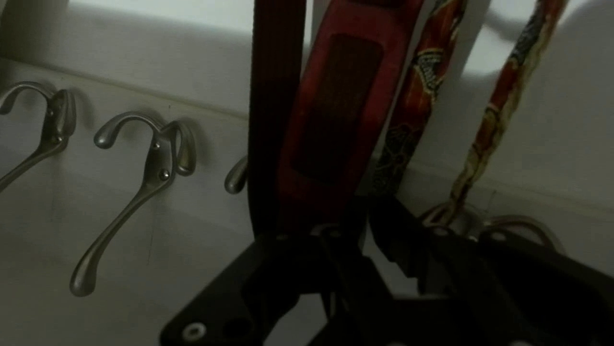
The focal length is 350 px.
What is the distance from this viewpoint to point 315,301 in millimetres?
195

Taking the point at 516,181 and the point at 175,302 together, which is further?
the point at 175,302

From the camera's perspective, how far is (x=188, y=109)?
21.0 cm

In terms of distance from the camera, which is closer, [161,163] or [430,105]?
[430,105]

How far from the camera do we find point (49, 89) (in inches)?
9.49

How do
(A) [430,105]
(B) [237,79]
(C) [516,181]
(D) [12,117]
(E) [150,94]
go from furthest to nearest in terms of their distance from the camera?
(D) [12,117]
(E) [150,94]
(B) [237,79]
(C) [516,181]
(A) [430,105]

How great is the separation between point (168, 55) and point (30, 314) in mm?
179

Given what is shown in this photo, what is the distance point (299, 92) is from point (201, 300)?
0.308 ft

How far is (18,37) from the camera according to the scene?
261mm

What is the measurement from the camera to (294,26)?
15.8 centimetres

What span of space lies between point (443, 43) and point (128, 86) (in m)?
0.20

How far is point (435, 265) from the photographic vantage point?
11.8cm

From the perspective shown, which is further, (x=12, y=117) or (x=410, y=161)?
(x=12, y=117)

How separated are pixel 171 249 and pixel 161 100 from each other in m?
0.09

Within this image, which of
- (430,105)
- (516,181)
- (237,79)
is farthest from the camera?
(237,79)

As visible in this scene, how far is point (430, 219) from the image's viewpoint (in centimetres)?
16.2

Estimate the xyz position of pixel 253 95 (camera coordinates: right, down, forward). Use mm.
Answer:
(-25, -36, 158)

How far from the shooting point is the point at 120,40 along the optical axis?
0.24 m

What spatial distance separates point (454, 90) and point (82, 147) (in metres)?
0.24

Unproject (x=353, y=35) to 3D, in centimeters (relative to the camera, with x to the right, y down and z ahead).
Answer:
(1.7, -5.6, 14.0)

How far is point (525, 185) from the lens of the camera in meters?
0.17

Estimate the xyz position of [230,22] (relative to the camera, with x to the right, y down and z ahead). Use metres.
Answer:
(-0.048, -0.093, 0.213)
